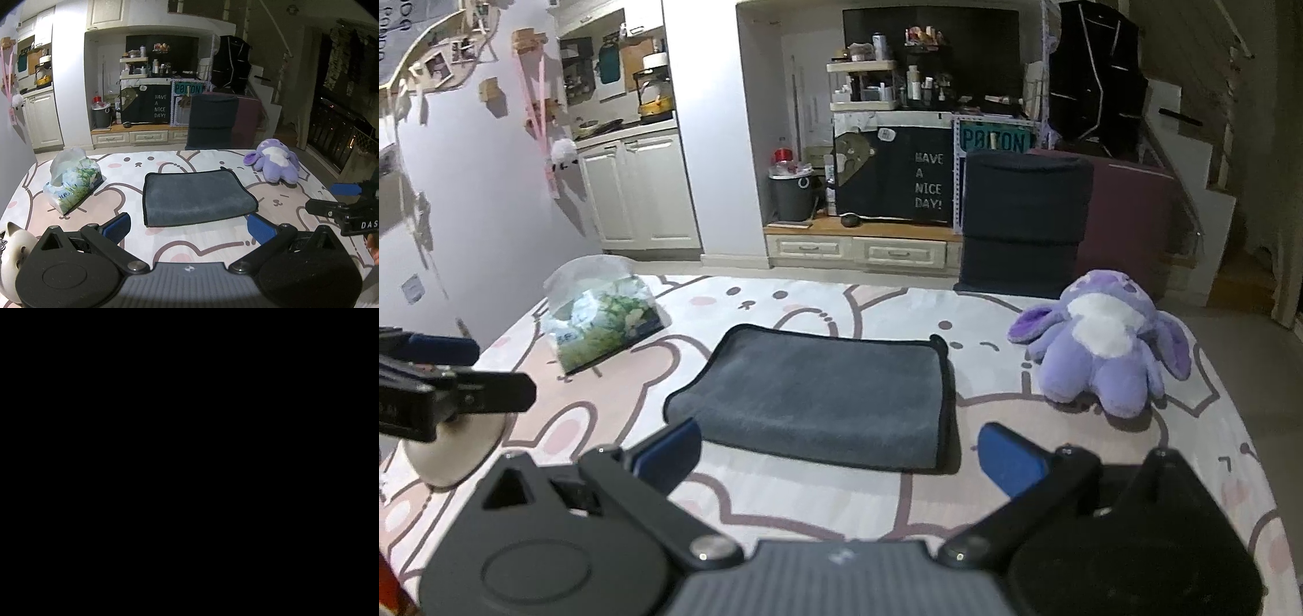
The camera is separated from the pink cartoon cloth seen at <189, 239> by 380 mm.
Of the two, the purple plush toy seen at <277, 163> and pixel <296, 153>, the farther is pixel <296, 153>.
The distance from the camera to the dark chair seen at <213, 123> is 1287 mm.
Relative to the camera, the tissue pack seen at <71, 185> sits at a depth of 384 mm.
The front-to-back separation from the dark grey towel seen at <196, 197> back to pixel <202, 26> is 934 mm.
